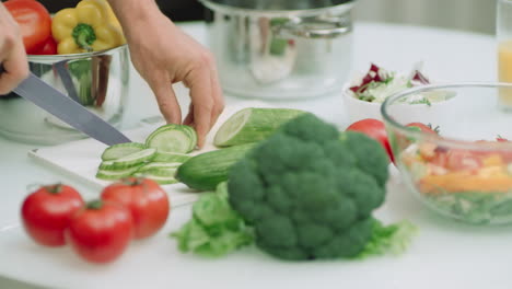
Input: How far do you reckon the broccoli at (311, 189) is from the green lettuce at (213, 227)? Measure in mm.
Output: Just about 115 mm.
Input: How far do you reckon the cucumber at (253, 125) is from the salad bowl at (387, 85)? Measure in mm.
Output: Just about 181 mm.
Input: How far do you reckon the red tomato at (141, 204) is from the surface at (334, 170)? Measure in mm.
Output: Just about 187 mm.
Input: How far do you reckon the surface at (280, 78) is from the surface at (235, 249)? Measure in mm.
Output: Just about 462 mm.
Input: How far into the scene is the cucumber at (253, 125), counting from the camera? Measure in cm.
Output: It's about 139.8 cm away.
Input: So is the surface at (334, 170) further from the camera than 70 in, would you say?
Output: no
